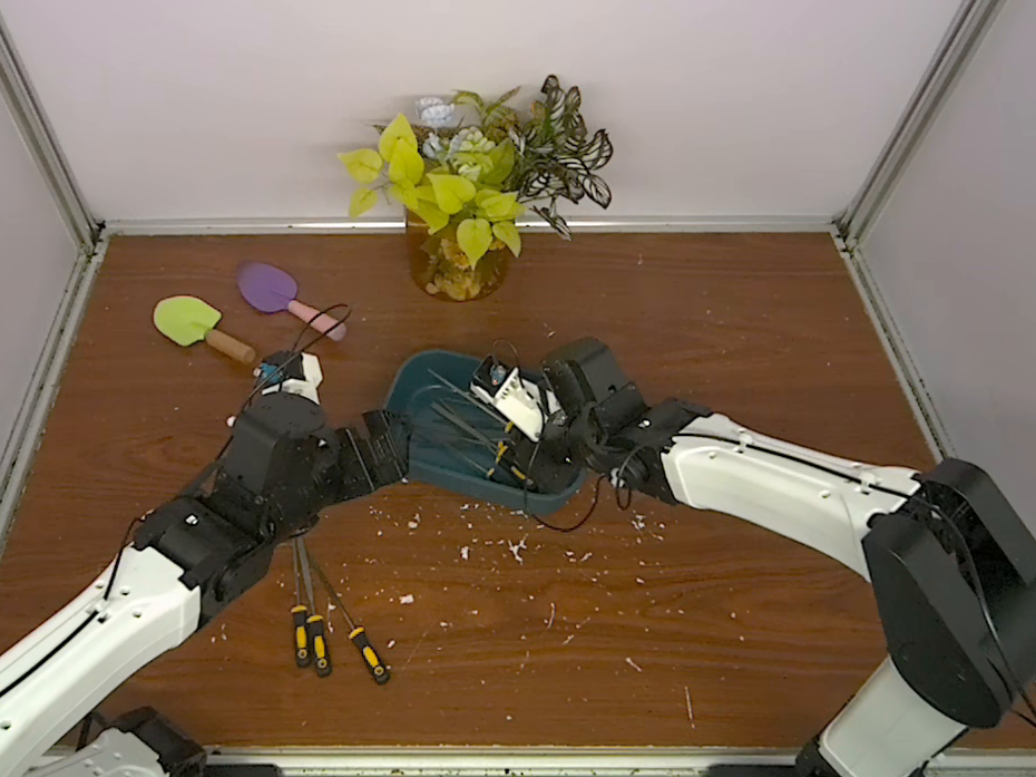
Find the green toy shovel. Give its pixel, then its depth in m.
(189, 322), 1.126 m
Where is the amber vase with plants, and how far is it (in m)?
(470, 167), 1.038 m
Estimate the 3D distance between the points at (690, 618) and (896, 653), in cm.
39.3
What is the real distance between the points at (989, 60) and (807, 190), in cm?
28.8
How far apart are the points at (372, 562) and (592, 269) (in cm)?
54.9
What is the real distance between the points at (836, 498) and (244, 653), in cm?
61.0
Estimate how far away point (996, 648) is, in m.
0.463
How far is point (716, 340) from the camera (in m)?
1.109
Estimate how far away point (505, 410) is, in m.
0.826
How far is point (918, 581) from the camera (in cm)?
45.2
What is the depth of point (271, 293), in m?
1.165
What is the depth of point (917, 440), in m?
1.014
